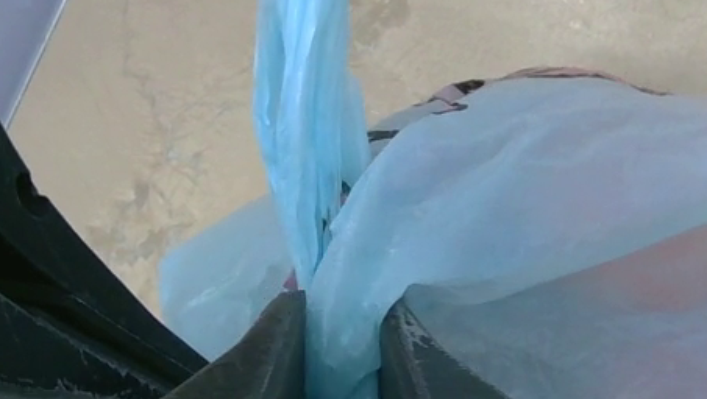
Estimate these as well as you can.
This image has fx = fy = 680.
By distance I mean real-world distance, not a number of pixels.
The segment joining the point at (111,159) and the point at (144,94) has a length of 50mm.
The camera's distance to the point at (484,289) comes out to 152mm.
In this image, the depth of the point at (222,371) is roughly 96mm.
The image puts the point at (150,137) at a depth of 443mm.
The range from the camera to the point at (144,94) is 455mm.
